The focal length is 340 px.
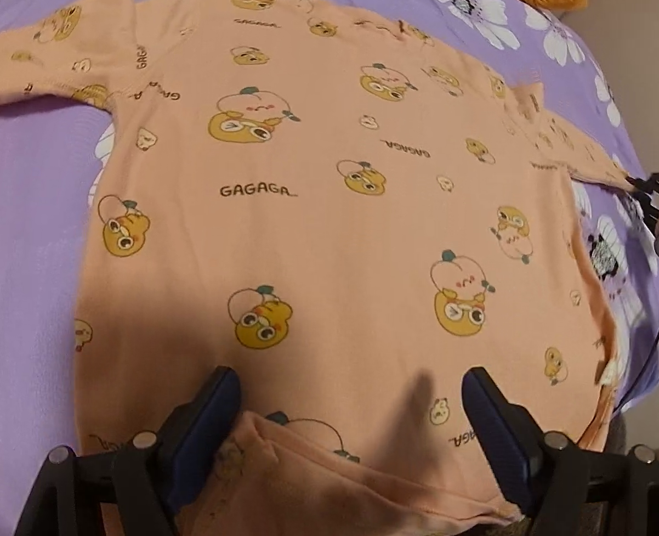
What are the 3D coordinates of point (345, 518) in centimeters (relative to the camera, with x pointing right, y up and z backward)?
(0.4, -9.1, -9.9)

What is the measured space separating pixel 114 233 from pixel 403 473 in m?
0.151

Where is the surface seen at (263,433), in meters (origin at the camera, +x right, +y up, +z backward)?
(-0.023, -0.055, -0.101)

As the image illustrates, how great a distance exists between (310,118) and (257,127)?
0.103ft

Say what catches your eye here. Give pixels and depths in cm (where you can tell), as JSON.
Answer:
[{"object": "peach long-sleeved shirt", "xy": [332, 198], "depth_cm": 15.5}, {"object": "purple flowered bedsheet", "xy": [9, 198]}]

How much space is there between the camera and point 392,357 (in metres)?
0.133

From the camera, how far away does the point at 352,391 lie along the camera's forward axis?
123 millimetres

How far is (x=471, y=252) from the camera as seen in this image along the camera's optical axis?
0.575 feet

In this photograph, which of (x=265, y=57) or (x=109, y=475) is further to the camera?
(x=265, y=57)

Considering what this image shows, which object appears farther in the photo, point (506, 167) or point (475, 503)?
point (506, 167)

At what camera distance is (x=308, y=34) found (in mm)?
213

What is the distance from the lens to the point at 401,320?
0.462ft

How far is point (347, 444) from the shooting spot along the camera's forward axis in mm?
114

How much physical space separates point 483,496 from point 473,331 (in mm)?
89

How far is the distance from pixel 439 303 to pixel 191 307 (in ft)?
0.354

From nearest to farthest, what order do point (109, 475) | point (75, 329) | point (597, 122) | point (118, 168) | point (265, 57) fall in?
point (109, 475) < point (75, 329) < point (118, 168) < point (265, 57) < point (597, 122)

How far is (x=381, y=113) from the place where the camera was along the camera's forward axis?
19.9 centimetres

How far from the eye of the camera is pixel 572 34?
54.9 cm
